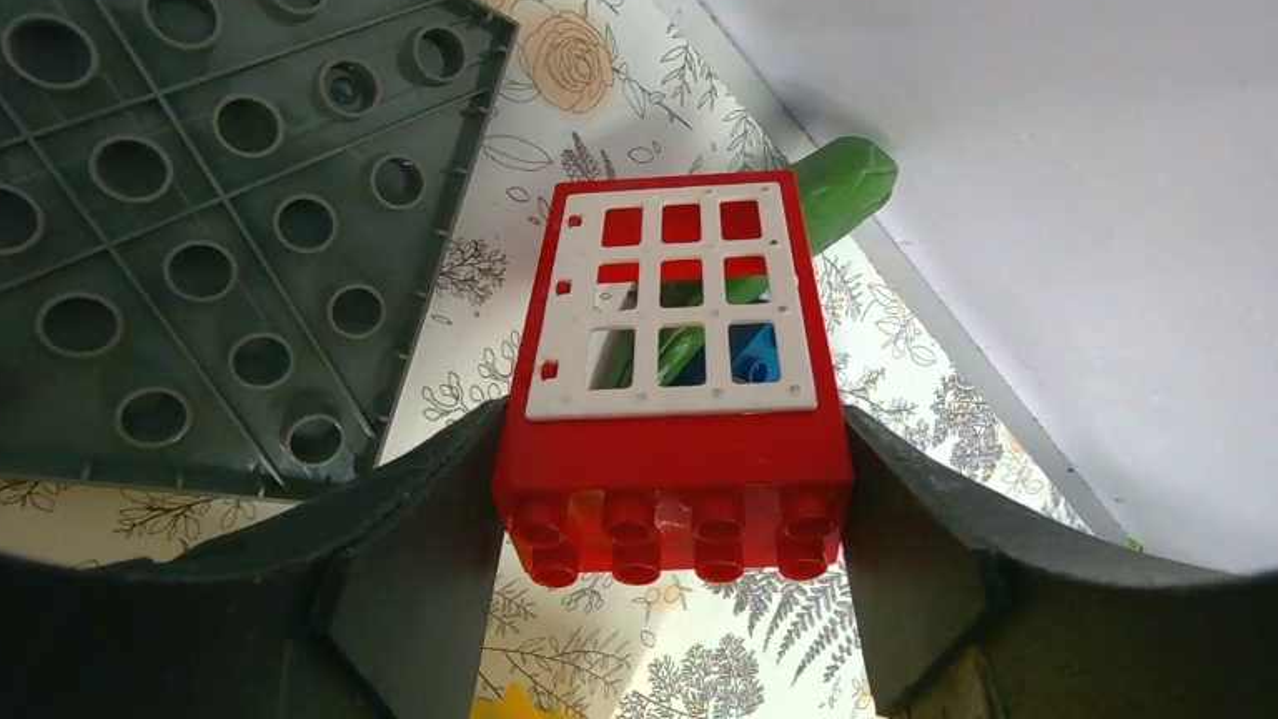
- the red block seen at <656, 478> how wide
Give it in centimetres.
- 6.0 cm
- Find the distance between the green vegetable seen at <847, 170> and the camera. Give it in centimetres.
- 23.2 cm
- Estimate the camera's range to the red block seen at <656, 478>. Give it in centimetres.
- 12.0 cm
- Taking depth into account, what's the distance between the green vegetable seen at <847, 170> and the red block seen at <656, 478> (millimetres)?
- 147 mm
